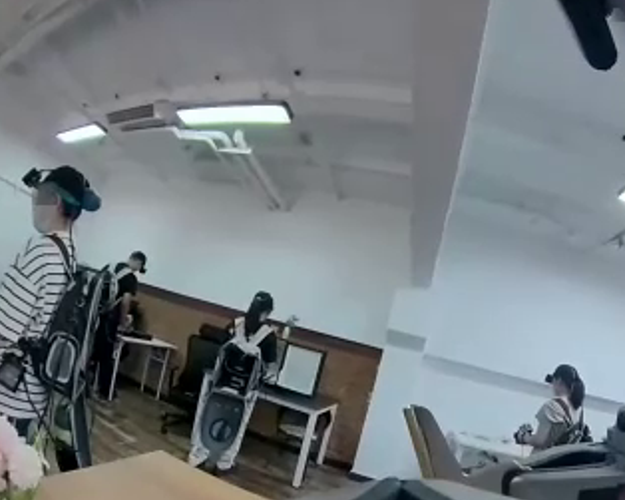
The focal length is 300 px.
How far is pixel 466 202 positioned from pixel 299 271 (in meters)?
2.049

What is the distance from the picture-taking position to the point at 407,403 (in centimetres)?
257.6

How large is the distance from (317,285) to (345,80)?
6.763 feet

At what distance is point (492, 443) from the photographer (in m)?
1.995

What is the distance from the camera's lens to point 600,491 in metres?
0.087

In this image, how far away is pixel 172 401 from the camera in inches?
130.41

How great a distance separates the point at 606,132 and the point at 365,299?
2782 mm

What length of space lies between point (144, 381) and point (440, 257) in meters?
4.007

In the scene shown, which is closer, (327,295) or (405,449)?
(405,449)

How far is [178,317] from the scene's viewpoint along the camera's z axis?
386.5 centimetres

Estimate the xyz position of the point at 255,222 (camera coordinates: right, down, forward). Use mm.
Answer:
(-720, -361, 4019)

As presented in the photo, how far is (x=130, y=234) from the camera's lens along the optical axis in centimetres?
461.5

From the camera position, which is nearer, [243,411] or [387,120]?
[243,411]

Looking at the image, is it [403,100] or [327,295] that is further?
[327,295]

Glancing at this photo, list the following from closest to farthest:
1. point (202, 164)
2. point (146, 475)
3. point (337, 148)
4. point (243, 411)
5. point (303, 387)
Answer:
point (146, 475) → point (243, 411) → point (303, 387) → point (337, 148) → point (202, 164)

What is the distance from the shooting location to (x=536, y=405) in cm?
219.0

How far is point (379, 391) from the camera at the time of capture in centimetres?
269.2

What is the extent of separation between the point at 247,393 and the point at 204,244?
8.003ft

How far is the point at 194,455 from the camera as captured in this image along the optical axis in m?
2.060

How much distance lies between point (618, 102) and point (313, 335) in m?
3.503

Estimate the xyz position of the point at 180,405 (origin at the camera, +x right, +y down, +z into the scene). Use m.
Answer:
(-1.628, 1.686, 3.184)

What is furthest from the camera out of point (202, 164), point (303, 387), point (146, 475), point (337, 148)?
point (202, 164)

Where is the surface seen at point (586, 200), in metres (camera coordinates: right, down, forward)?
(2.638, -0.694, 2.300)
